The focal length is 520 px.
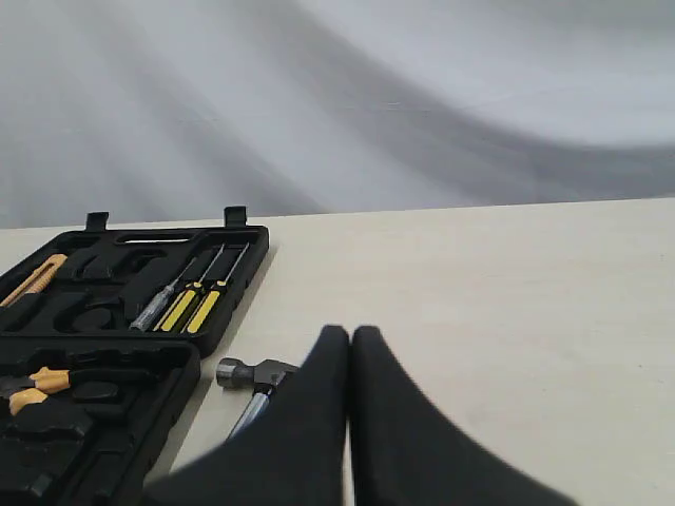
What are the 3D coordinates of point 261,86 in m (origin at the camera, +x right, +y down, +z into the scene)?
(-0.120, -0.231, 0.831)

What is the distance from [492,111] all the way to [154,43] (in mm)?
535

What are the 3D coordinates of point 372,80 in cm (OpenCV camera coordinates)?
(5.8, -23.8, 82.0)

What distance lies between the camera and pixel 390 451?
67mm

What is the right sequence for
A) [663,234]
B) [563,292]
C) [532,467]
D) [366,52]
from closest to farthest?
[532,467], [563,292], [663,234], [366,52]

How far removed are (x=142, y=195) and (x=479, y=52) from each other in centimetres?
60.3

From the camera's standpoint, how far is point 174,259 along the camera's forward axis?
1.900 feet

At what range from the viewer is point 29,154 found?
0.895 meters

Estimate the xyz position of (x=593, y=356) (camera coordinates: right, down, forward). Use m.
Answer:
(0.199, 0.097, 0.407)

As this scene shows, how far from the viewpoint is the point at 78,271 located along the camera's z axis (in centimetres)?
57.9

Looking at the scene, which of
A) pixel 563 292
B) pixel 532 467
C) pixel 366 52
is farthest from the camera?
pixel 366 52

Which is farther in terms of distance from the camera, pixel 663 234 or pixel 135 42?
pixel 135 42

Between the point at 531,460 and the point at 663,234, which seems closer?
the point at 531,460

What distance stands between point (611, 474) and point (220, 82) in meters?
0.730

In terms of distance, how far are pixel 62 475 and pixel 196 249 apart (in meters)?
0.315

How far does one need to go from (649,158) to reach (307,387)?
2.935 ft

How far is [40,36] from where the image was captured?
0.802 metres

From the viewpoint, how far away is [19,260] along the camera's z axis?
66.2cm

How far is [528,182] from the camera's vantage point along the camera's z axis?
0.867 m

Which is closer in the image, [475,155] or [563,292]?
[563,292]

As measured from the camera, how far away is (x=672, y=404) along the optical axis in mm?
356

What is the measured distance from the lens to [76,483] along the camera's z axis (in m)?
0.317

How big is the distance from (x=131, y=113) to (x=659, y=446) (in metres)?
0.820
